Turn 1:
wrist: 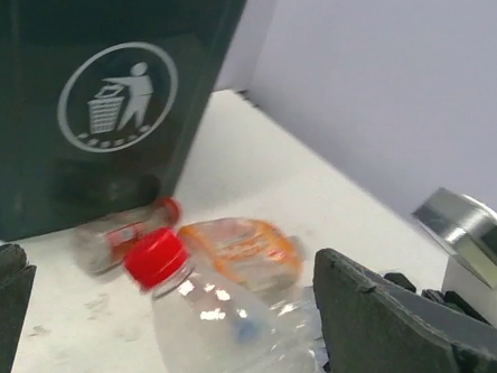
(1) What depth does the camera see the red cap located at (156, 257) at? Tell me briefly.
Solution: Looks like 22.8cm.
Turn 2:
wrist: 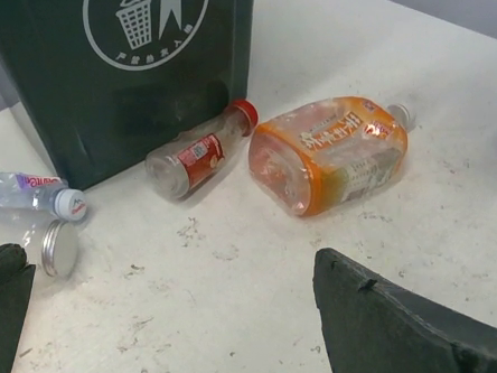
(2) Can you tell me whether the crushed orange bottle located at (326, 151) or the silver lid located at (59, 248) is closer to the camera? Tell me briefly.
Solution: That would be the silver lid.
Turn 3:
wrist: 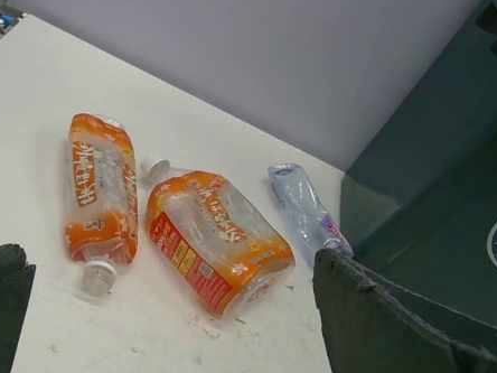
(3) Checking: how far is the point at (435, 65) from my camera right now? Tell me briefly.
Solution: Roughly 65.4cm.
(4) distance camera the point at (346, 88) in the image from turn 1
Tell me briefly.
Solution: Looks like 90.1cm.
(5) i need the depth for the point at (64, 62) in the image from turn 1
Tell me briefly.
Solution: About 41.5cm from the camera.
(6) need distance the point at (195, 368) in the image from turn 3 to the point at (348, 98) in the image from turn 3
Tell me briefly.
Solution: 45.6cm
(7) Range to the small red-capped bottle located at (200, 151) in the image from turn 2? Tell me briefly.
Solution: That's 50.1cm.
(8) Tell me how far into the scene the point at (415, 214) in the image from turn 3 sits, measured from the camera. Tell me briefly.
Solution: Close to 55.0cm.
